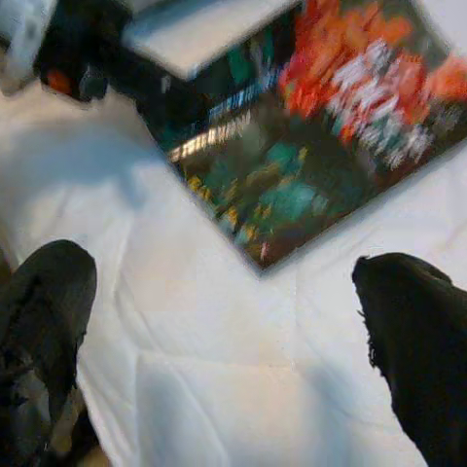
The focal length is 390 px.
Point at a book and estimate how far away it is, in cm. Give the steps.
Pixel: (346, 94)
Edge pixels: (194, 194), (436, 34)
Apparent size = √((436 − 194)² + (194 − 34)²) = 290 px
Actual size ≈ 18.9 cm
Depth = focal length × actual size ÷ apparent size = 390 × 18.9 ÷ 290 = 25.4 cm
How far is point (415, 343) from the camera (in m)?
0.08
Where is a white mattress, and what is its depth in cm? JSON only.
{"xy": [214, 364], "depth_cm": 20.7}
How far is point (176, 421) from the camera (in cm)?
20.6
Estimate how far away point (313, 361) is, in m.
0.19
